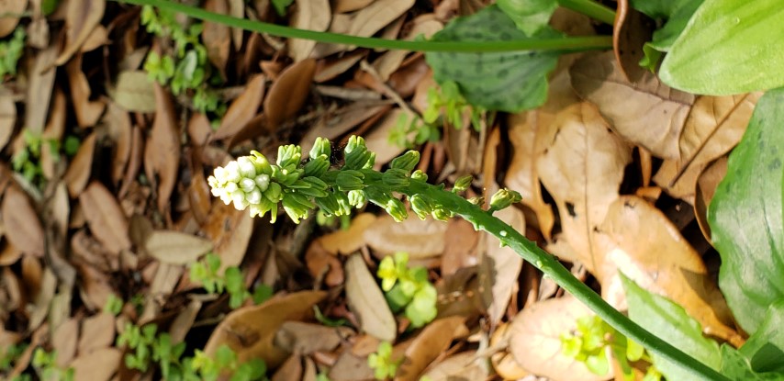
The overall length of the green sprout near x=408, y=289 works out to 2.9 centimeters.
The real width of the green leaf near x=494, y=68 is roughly 4.4 centimeters.
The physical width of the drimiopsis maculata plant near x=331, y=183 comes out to 1.7 centimeters.
